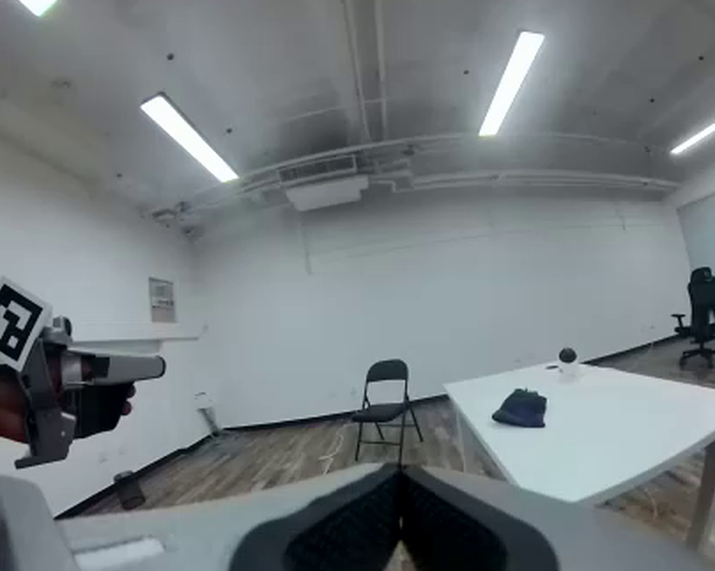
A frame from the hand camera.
1. Guess how far the surface at x=275, y=478 is from the lens. Use meters. Roughly is fine.
about 1.8 metres
2. Could you estimate how far the surface at x=411, y=292 is from the camera, in meters? Roughly is fine.
about 3.2 metres
3. How far from the camera would you say the surface at x=276, y=343 is, in meters? Roughly is fine.
about 3.3 metres
